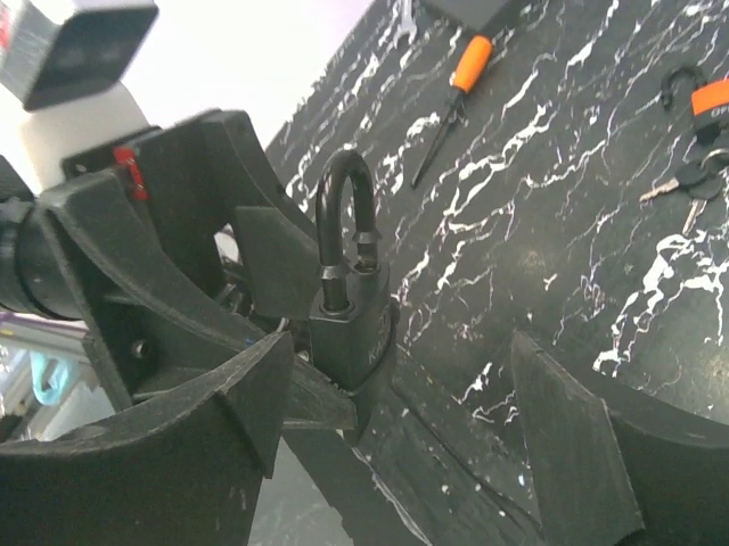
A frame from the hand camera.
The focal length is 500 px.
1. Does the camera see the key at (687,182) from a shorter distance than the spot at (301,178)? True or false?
true
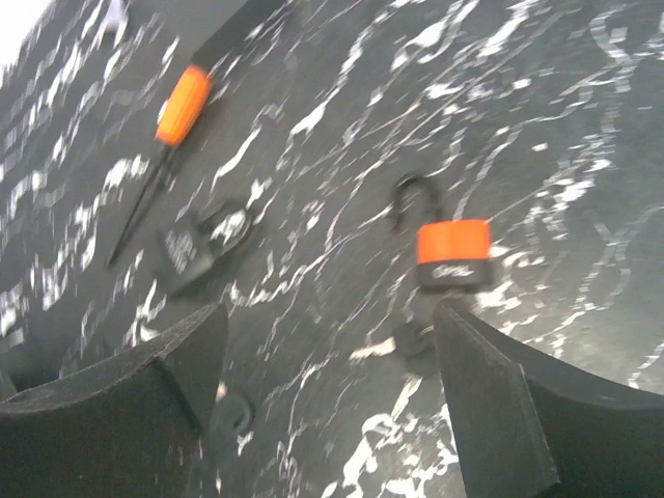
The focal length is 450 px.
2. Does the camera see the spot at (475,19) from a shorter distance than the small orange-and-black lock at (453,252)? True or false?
false
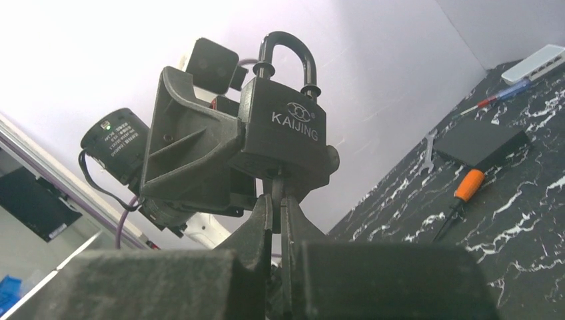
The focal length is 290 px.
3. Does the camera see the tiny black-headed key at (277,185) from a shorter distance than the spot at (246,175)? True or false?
true
